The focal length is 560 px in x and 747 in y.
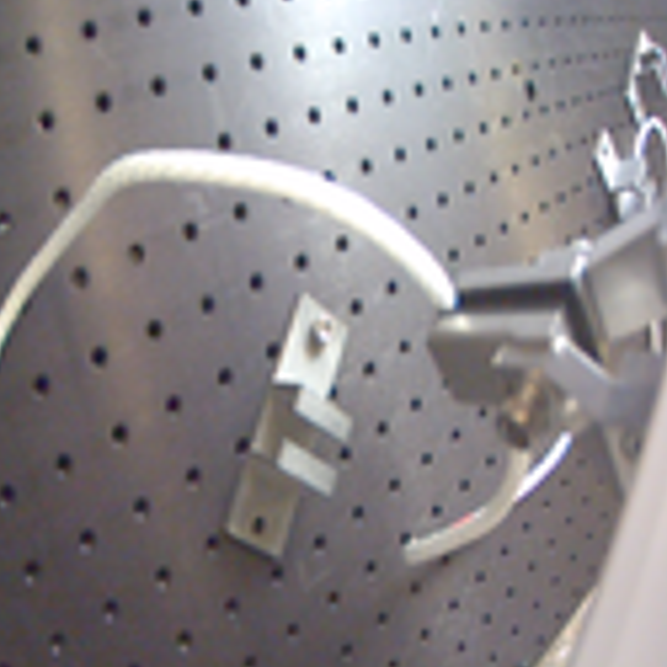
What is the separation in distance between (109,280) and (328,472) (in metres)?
0.108

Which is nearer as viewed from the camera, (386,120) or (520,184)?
(386,120)

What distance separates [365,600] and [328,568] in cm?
2.9

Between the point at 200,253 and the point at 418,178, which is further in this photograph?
the point at 418,178

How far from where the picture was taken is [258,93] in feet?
0.814

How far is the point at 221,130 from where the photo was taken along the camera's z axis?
9.38 inches

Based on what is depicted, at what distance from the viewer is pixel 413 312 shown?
0.298 m

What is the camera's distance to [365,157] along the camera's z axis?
0.283 metres

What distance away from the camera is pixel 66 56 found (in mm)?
199

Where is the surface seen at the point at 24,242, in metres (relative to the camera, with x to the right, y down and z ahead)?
(-0.118, -0.026, 0.191)

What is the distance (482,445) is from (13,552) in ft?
0.844

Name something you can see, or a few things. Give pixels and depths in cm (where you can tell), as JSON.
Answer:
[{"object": "cable", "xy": [285, 189]}, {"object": "fixture", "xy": [296, 429], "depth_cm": 23.5}]

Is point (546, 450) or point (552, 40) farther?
point (552, 40)

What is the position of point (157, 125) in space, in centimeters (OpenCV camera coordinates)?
(-7.4, -6.6, 22.2)

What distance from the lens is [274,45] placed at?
9.96 inches

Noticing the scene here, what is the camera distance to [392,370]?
0.290 metres

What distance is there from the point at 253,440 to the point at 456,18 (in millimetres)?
228

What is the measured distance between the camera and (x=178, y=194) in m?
0.227
